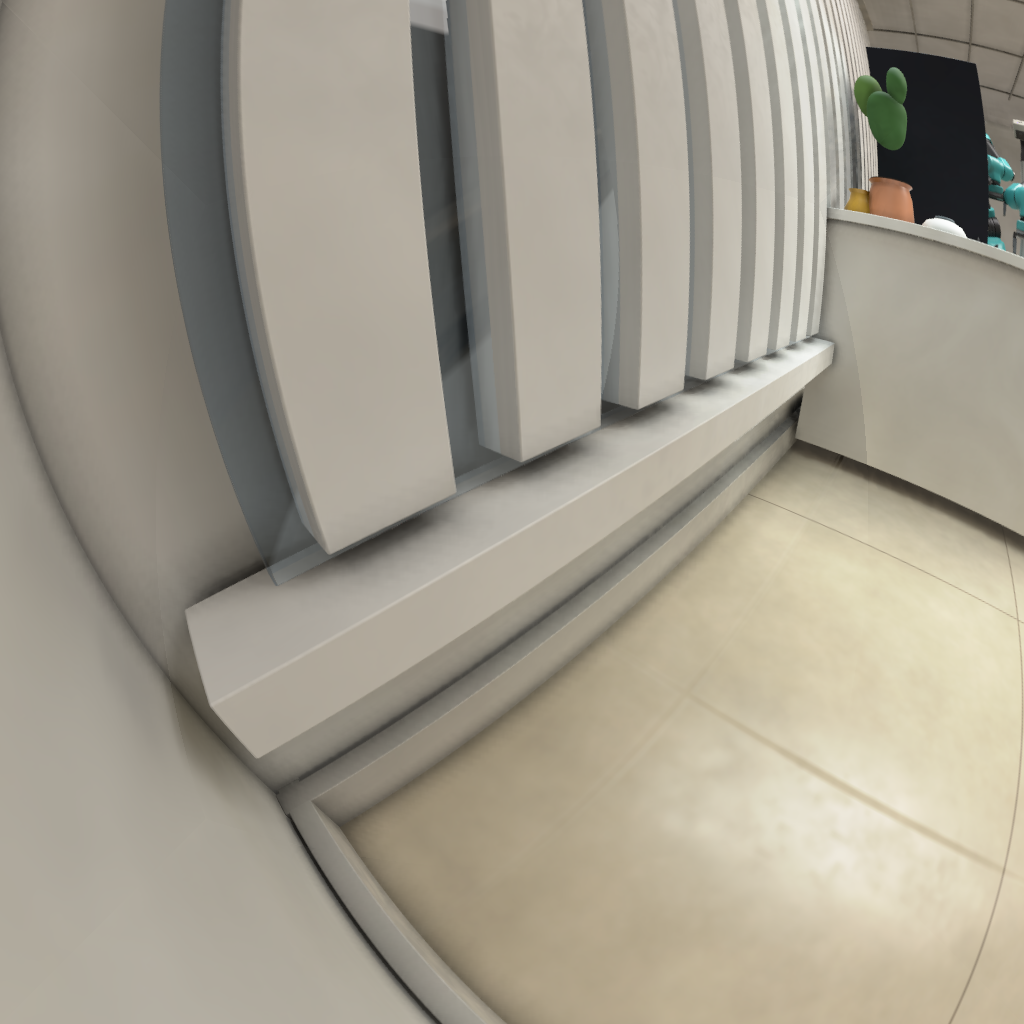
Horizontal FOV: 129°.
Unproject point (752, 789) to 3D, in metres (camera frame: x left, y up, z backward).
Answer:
(-0.297, -0.343, -0.433)

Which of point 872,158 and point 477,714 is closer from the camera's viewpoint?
point 477,714

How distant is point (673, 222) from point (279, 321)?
1.274ft

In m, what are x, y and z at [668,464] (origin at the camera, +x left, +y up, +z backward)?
(-0.158, 0.048, -0.437)

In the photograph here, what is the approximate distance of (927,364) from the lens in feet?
2.504

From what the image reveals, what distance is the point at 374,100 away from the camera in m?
0.167

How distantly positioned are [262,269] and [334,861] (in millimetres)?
484

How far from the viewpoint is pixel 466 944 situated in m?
0.314

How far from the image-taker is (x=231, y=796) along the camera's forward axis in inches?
9.96

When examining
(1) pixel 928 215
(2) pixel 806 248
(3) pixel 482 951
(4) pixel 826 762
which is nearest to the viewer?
(3) pixel 482 951

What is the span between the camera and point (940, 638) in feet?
1.798

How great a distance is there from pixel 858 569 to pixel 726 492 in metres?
0.337

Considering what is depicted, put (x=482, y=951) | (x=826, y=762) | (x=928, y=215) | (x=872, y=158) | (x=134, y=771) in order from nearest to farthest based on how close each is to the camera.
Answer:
(x=134, y=771), (x=482, y=951), (x=826, y=762), (x=928, y=215), (x=872, y=158)

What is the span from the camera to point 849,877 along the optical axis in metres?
0.296

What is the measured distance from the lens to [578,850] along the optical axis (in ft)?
1.328

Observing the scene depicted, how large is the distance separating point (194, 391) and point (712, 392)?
0.578 meters

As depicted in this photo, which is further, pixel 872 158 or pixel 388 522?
pixel 872 158

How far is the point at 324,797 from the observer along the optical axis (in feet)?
1.293

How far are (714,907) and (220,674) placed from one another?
51.6cm

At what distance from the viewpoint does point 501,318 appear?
303 mm

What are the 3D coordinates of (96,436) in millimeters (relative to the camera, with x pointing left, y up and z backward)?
(256, 47, -194)

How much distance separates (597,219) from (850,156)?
5.302 feet

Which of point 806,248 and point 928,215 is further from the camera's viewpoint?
point 928,215
